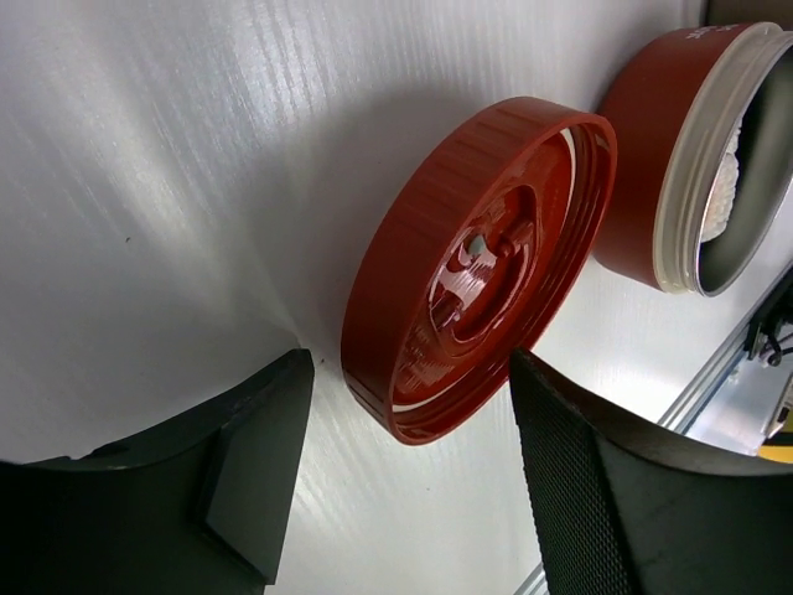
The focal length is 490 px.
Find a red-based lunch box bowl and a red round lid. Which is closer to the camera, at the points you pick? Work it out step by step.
Red-based lunch box bowl: at (675, 105), depth: about 17.7 cm
Red round lid: at (480, 247), depth: about 14.5 cm
Comparison: 14.5 < 17.7
Answer: red round lid
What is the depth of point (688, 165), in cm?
17.6
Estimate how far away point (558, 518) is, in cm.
9.8
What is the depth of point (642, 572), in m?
0.07
